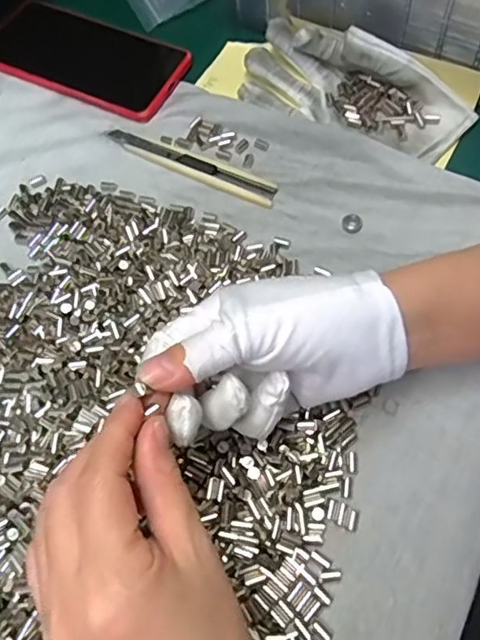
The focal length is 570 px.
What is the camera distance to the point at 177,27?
1.580ft

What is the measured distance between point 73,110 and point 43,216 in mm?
97

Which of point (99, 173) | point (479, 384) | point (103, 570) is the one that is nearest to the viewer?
point (103, 570)

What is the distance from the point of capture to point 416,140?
15.95 inches

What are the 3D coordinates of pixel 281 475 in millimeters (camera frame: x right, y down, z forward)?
(23, 83, 312)

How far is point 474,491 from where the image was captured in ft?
1.00

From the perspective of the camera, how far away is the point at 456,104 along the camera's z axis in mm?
409

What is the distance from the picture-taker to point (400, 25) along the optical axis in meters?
0.39

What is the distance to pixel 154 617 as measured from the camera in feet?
0.67

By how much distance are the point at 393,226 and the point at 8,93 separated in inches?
12.37

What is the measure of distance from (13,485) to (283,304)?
182 millimetres

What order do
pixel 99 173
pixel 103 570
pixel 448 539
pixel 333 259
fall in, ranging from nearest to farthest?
pixel 103 570 < pixel 448 539 < pixel 333 259 < pixel 99 173

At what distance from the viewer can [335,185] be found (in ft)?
1.29

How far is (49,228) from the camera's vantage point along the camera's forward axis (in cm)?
39.9

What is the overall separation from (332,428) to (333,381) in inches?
2.17

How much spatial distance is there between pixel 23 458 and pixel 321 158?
27.1 centimetres

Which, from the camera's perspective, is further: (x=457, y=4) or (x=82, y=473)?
(x=457, y=4)

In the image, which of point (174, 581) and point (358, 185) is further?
point (358, 185)

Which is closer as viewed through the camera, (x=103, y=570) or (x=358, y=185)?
(x=103, y=570)

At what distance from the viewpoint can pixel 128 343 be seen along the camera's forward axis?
13.60 inches

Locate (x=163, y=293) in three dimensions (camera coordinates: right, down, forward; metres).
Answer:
(-0.047, -0.017, 0.359)

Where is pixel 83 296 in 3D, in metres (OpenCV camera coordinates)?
(-0.097, -0.015, 0.363)
